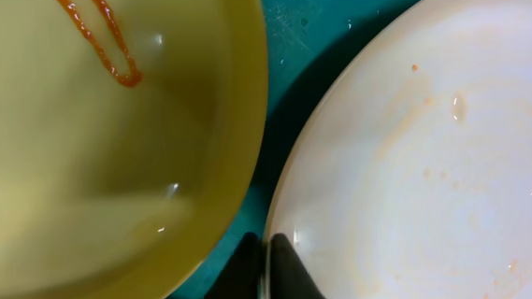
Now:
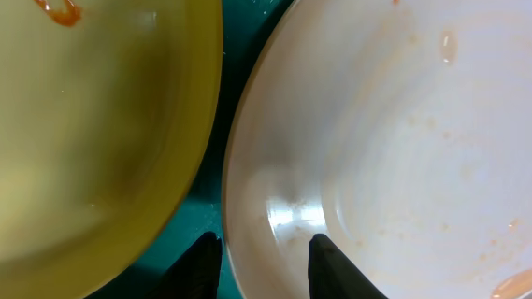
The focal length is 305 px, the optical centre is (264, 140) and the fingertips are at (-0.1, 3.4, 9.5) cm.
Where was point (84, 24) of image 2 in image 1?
[143, 85]
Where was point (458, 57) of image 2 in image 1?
[467, 117]
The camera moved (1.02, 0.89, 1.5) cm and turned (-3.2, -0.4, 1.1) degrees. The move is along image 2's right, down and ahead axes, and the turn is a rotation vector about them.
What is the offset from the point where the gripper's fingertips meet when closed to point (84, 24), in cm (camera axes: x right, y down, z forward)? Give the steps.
Match in image 1: (143, 85)
Lens distortion: small
With the camera's turn undone = (143, 85) rotated by (3.2, 0.4, -1.1) degrees = (143, 70)
Shift in x = 143 - 84 = 59 px
Pixels from centre = 143 - 264 = -121 px
Depth = (focal length × move right - pixels from centre × move ahead) / shift = (305 × 1.02 - (-121) × 1.5) / 59 = (311.1 - (-181.5)) / 59 = 492.6 / 59 = 8.3 cm
Right of the camera = (x - centre x) × depth / focal length = (84 - 264) × 8.3 / 305 = -4.9 cm
Down from the camera = (y - centre y) × depth / focal length = (24 - 140) × 8.3 / 305 = -3.2 cm
Offset = (right, down, depth) - fingertips = (-4.9, -3.2, 8.3) - (-0.1, 3.4, 9.5) = (-4.8, -6.6, -1.2) cm
Between the fingers? no
